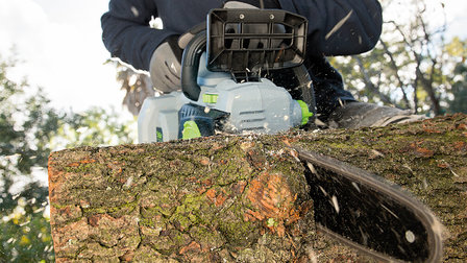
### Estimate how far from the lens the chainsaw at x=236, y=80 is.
Around 72.6cm.

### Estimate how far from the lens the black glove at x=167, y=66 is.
Around 81.8cm.

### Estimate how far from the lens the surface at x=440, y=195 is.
Around 55.2cm.

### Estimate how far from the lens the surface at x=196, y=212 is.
Around 50.2cm.

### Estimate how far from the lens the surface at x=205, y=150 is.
Around 53.0cm.

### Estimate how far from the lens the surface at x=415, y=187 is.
Around 54.9cm.

